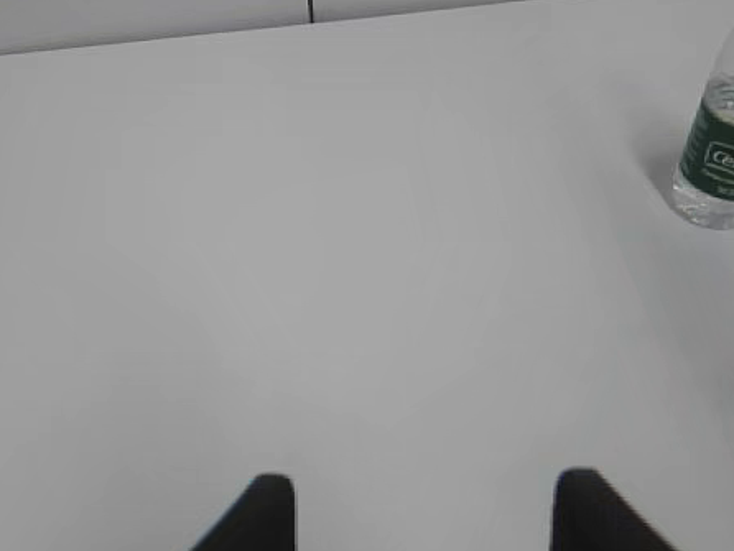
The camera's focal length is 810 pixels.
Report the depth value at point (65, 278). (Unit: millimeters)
499 mm
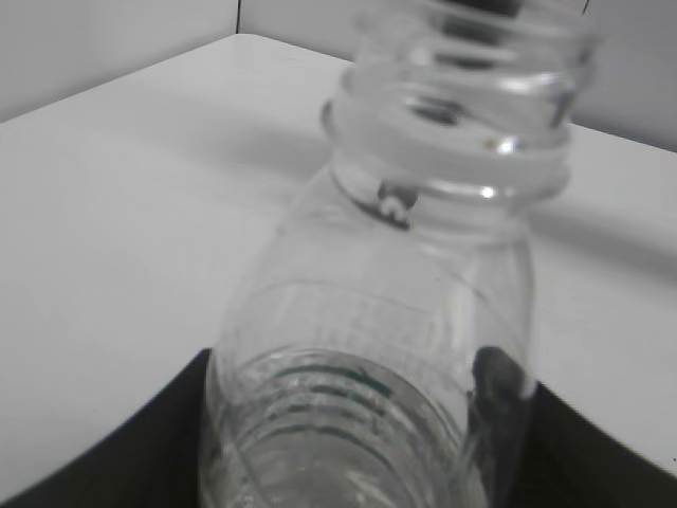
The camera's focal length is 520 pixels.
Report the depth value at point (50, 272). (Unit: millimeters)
223 mm
